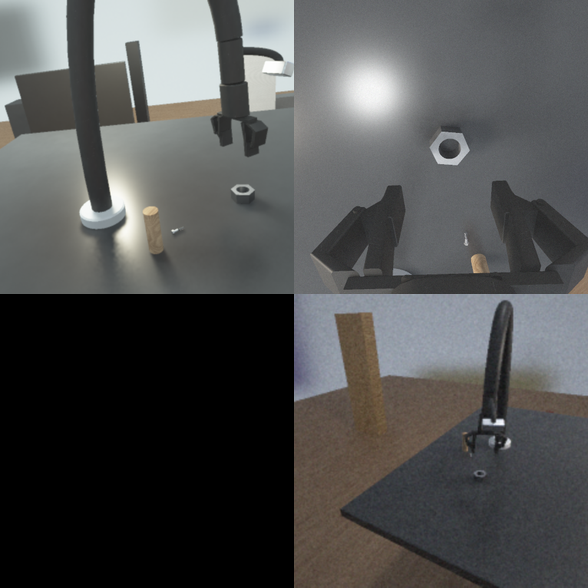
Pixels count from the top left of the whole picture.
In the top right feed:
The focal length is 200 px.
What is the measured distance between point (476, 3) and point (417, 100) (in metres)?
0.104

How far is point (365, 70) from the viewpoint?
0.661 feet

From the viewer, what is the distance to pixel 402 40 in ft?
0.632

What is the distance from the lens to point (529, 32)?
0.196 meters

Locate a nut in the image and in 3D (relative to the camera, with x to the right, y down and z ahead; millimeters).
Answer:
(451, 155), at (11, 10, 232)

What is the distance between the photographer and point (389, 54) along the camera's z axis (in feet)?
0.646

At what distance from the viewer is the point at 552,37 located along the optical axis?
0.199 m

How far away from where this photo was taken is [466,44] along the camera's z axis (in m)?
0.197

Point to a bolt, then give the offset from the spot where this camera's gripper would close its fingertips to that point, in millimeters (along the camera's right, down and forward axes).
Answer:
(466, 240), offset (33, 103, 153)

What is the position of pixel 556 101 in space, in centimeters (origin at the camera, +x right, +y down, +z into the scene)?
(12.8, -5.0, 22.5)

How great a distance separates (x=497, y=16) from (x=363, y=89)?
14.9cm

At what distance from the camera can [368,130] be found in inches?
8.92

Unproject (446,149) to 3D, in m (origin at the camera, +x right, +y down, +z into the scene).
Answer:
(0.007, 0.003, 0.241)

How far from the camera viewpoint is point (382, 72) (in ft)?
0.666

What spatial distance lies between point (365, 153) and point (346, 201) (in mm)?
77
